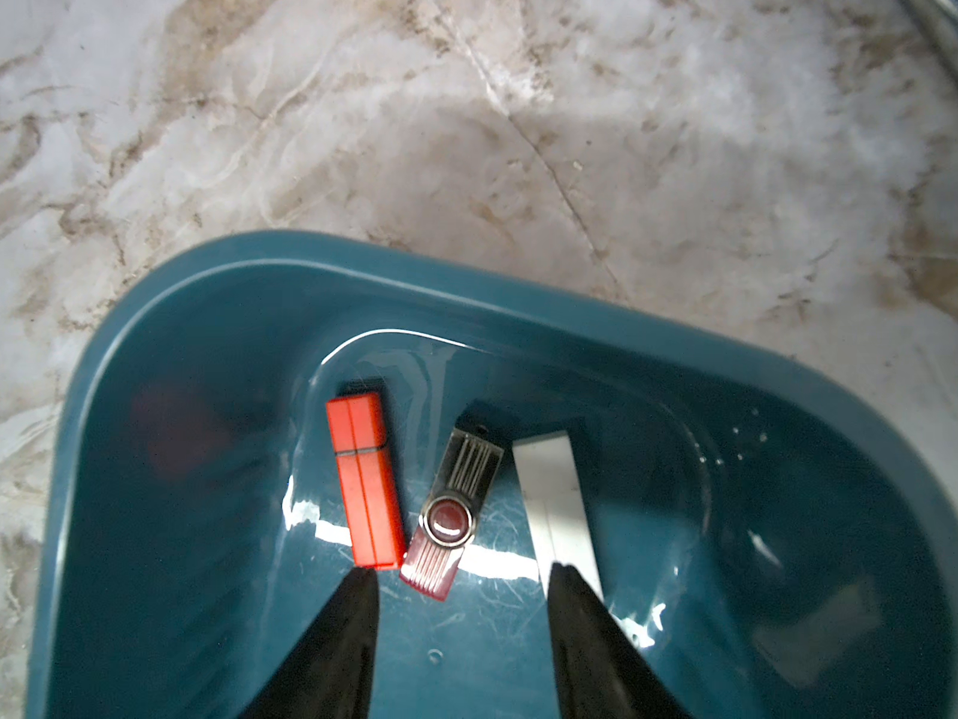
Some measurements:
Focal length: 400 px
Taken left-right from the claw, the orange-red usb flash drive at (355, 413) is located 3.6 centimetres left.
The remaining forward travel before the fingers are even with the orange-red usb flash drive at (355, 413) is 4.5 centimetres.
